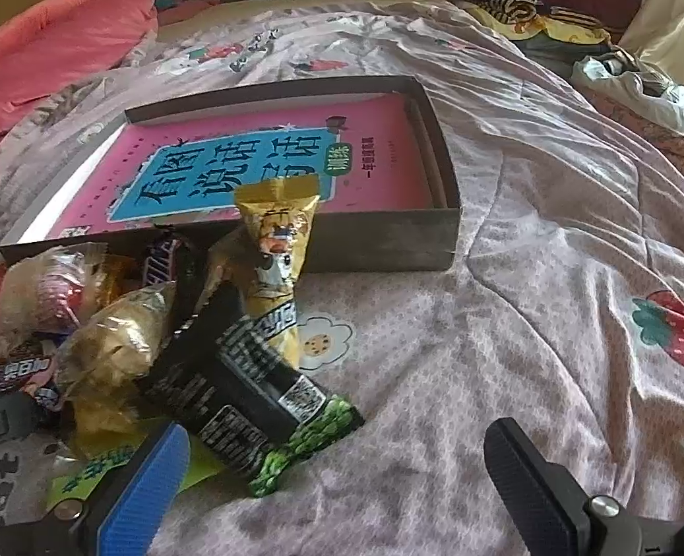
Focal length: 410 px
Range to the pink book at pixel <265, 167>?
Around 289 mm.
Need depth of the surface at <332, 200> from the camera.
Around 252 mm.
ok so the surface at <462, 1> and the surface at <617, 287>, which one is further away from the camera in this shot
The surface at <462, 1>.
what's the real distance the black snack packet at pixel <239, 398> to the pink book at pixel <265, 167>
Around 202 mm.
Along the viewing direction, how far away is the black snack packet at pixel <239, 398>?
Around 128 mm.
